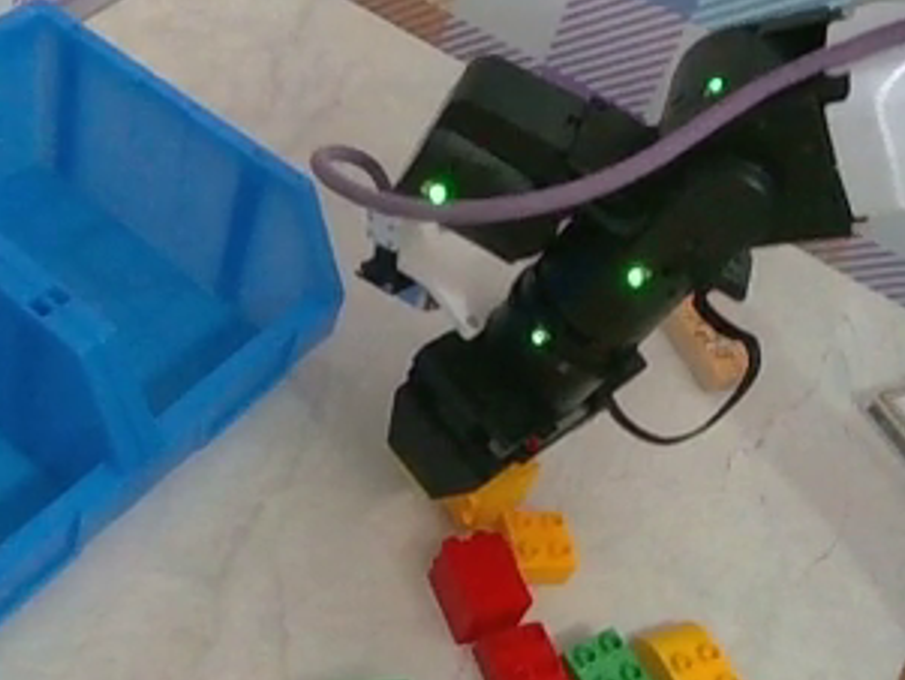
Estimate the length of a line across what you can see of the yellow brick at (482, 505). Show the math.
True span ≈ 4.5 cm
Opposite edges: (454, 519), (533, 482)
Span in pixels = √((533 - 454)² + (519 - 482)²) = 87 px
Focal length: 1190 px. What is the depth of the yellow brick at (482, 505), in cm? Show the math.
Distance = focal length × true span / span in pixels = 1190 × 4.5 / 87 = 61.6 cm
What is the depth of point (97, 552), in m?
0.57
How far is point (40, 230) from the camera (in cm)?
70.1
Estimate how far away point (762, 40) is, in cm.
42.2
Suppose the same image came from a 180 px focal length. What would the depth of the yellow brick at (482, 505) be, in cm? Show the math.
Distance = focal length × true span / span in pixels = 180 × 4.5 / 87 = 9.3 cm
